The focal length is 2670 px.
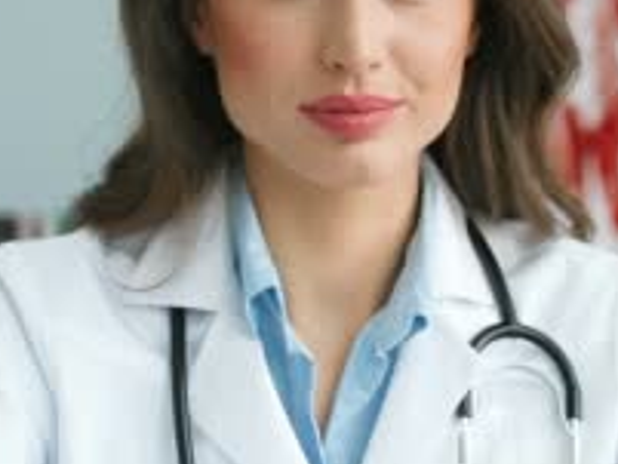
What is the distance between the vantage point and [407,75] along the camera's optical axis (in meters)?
1.65

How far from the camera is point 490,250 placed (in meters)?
1.80

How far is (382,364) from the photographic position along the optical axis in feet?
5.70

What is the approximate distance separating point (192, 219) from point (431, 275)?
0.17 m

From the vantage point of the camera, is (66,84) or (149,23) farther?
(66,84)

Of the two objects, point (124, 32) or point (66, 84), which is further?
point (66, 84)

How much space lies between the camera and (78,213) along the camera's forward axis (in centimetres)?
183

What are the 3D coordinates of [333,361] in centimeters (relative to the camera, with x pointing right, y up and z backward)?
(2, -8, -175)

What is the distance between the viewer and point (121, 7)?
1799mm

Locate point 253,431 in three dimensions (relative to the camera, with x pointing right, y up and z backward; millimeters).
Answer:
(-35, -125, -1673)

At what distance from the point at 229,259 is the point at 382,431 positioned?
16cm

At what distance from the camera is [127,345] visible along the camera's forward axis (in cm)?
172

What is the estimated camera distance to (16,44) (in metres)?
4.00

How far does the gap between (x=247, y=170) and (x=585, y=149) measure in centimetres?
211

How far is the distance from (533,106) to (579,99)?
2046 mm

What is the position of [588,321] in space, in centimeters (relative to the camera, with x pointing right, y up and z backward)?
(18, -6, -176)

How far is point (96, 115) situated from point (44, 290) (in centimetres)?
227

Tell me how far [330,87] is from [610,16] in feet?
7.45

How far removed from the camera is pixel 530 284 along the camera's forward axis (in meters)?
1.79

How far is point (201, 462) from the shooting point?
1686 millimetres
